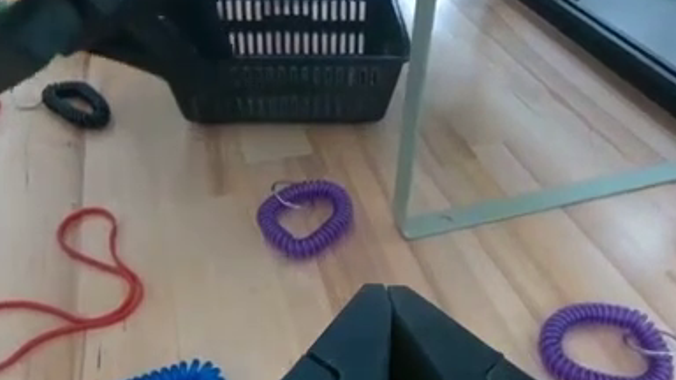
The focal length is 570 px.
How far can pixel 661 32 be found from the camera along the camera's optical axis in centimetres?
250.0

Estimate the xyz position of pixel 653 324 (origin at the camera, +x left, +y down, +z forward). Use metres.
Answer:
(-0.139, 0.059, 0.247)

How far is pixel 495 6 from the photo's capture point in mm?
538

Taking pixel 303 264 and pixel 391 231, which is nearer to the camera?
pixel 303 264

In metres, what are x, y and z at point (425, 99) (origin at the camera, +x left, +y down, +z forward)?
(-0.061, -0.064, 0.405)

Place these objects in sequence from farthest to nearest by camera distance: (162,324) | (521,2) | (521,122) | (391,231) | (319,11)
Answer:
(521,2)
(319,11)
(521,122)
(391,231)
(162,324)

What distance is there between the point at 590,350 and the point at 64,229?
0.858ft

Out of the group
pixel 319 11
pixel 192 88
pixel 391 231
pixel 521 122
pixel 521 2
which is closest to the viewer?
pixel 391 231

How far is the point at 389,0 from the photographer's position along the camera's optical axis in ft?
1.327

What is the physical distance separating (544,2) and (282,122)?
294 millimetres

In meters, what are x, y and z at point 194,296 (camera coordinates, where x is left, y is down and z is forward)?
(0.067, 0.050, 0.264)

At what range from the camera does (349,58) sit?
334 millimetres

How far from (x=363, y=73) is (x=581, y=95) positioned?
0.178m

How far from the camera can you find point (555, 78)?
43.2cm

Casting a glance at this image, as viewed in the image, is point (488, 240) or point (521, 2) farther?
point (521, 2)

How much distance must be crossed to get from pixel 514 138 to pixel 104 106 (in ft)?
0.882

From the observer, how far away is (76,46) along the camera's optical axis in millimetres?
248

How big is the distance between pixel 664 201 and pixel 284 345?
9.16 inches

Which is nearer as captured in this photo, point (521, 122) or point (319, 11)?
point (521, 122)

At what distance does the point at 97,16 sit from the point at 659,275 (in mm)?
288

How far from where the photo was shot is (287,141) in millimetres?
361

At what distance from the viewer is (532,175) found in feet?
1.114

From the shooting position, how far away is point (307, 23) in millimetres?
418
